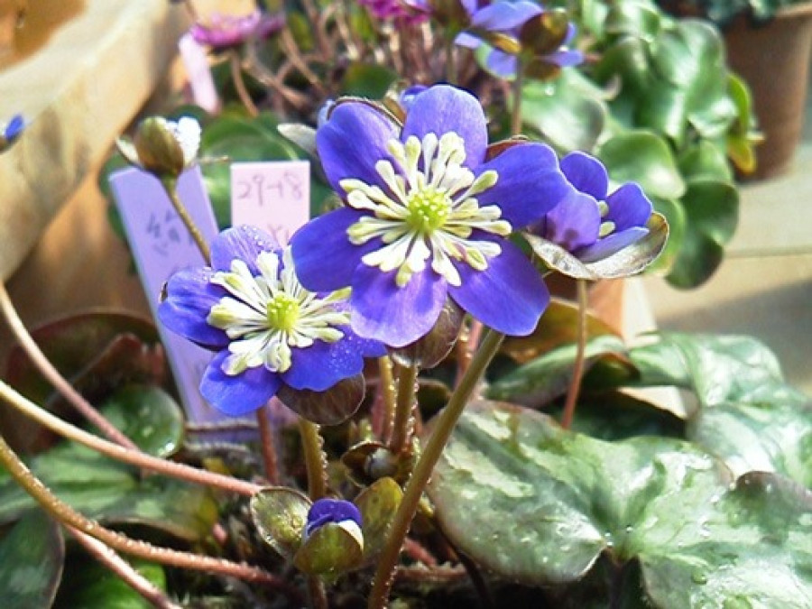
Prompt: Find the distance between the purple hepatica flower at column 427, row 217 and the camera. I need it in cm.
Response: Approximately 18.5 cm.

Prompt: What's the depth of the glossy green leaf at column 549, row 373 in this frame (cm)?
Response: Approximately 27.8 cm.

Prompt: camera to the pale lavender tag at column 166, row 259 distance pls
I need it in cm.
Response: Approximately 27.9 cm.

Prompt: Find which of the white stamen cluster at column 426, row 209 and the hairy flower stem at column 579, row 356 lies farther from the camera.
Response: The hairy flower stem.

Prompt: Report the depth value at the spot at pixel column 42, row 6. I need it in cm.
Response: Approximately 33.4 cm.

